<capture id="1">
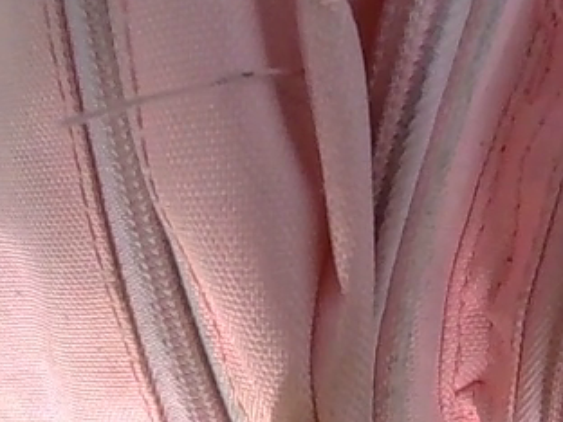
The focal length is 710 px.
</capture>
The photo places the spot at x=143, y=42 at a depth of 9 centimetres.
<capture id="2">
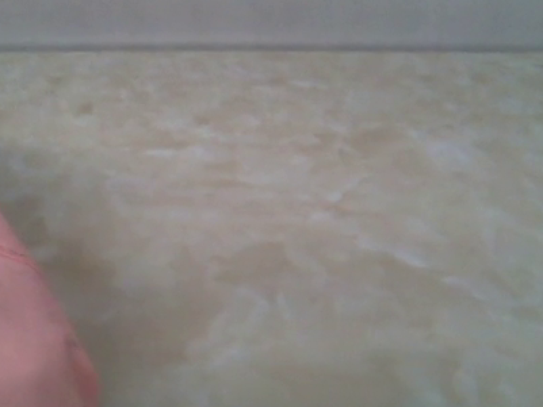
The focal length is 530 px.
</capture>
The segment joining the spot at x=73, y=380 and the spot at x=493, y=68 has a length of 36 centimetres.
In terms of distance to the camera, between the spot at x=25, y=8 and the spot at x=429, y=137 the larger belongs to the spot at x=25, y=8.
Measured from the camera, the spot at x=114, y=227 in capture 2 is 26 centimetres away.
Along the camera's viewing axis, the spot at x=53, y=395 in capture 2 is 14 centimetres out.
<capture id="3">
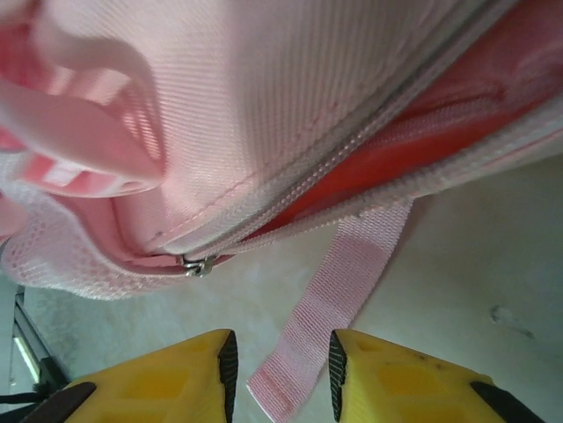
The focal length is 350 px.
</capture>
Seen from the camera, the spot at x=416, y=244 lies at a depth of 12 centimetres.
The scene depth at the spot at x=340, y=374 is 8 centimetres.
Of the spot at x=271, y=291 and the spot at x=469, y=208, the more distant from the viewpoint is the spot at x=271, y=291.
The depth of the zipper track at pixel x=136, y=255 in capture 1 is 10 centimetres.
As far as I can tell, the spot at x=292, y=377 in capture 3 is 16 centimetres from the camera.
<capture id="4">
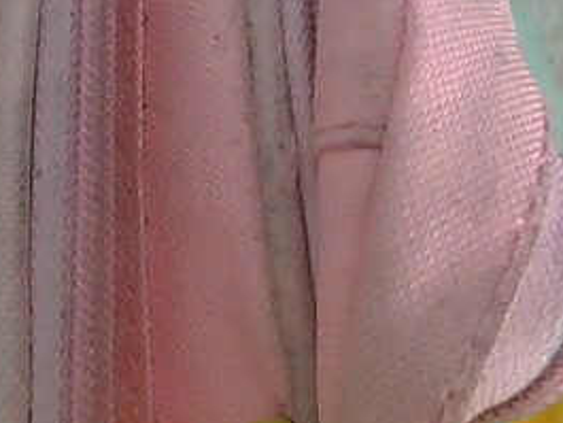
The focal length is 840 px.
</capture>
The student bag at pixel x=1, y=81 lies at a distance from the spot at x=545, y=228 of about 7 centimetres.
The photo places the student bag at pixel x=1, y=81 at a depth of 11 centimetres.
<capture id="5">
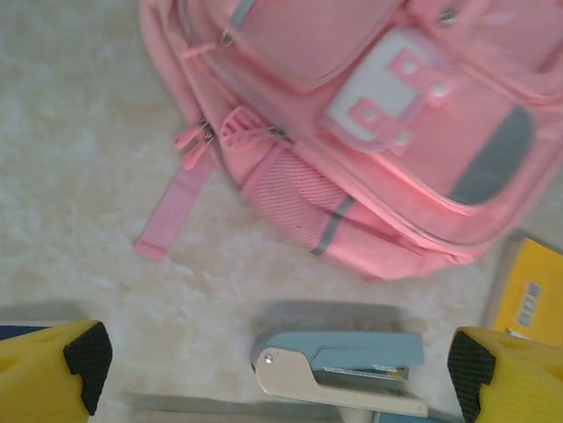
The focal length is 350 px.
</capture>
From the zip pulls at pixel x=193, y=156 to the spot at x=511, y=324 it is 35 centimetres.
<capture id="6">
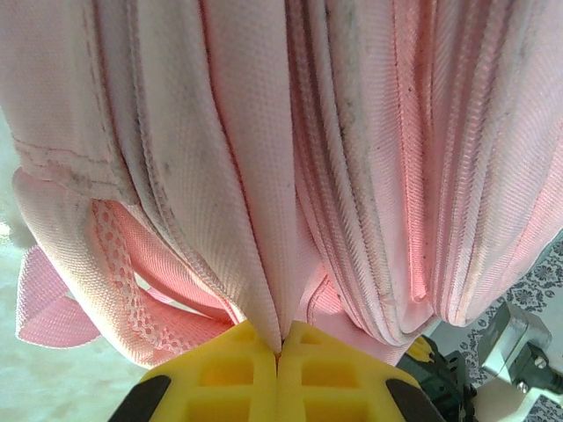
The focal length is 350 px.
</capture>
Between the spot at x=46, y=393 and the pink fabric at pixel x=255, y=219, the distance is 24 centimetres.
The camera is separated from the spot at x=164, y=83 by 6 centimetres.
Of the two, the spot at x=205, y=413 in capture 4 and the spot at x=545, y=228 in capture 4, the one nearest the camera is the spot at x=545, y=228 in capture 4.
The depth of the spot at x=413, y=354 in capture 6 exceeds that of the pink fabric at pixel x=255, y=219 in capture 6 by 17 centimetres.
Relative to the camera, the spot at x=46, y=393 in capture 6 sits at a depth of 22 centimetres.
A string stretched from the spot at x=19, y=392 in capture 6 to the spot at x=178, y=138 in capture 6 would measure 24 centimetres.
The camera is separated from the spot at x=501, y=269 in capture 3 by 10 centimetres.
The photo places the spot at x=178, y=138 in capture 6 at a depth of 6 centimetres.
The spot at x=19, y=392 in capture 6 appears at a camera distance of 21 centimetres.
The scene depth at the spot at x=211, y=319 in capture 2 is 22 centimetres.
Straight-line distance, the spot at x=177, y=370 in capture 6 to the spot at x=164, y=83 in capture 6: 5 centimetres.
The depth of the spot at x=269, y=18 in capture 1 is 9 centimetres.
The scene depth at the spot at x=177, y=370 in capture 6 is 7 centimetres.
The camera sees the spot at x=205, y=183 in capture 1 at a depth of 9 centimetres.
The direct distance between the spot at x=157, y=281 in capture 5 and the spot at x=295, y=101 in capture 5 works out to 20 centimetres.
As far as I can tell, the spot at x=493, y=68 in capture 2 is 40 centimetres from the camera.
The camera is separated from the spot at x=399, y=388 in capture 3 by 7 centimetres.
